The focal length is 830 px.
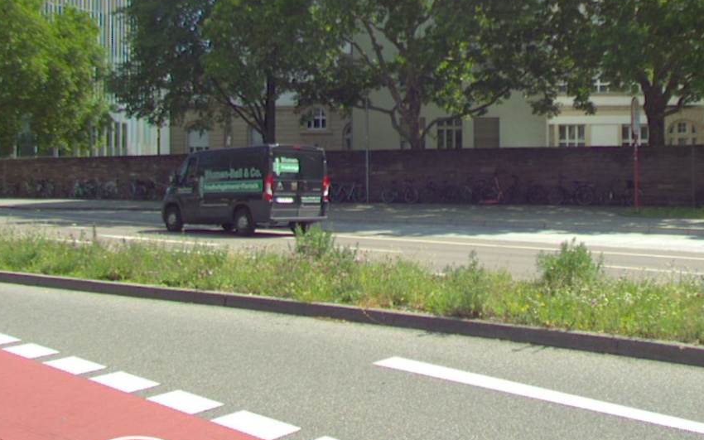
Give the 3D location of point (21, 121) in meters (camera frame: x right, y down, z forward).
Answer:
(-23.06, -6.74, 58.65)

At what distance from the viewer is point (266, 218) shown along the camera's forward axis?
773 inches

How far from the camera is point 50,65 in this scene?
2203 inches

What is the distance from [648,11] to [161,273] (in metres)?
20.6

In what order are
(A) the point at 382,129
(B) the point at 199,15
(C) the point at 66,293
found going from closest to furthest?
(C) the point at 66,293
(B) the point at 199,15
(A) the point at 382,129

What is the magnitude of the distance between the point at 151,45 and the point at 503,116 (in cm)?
1921

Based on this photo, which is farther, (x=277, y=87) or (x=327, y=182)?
(x=277, y=87)

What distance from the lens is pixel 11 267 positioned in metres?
11.0

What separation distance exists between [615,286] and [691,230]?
41.3 feet

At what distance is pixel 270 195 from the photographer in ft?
63.5

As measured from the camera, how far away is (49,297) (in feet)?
30.6

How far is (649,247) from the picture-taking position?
17773mm

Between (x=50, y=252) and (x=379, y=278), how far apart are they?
19.1 ft

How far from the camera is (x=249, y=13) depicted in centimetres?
3079

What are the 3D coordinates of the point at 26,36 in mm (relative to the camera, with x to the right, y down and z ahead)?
(-19495, -10697, 49937)

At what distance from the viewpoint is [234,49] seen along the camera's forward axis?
31101 mm

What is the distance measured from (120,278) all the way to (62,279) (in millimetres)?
732

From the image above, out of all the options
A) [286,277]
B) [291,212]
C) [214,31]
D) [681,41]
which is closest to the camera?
[286,277]

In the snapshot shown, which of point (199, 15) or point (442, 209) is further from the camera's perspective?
point (199, 15)

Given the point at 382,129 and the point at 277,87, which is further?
the point at 382,129

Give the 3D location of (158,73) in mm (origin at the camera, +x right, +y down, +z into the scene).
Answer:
(-8552, -6380, 36835)

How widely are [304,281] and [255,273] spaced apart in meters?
1.04

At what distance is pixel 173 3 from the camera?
35.7 m
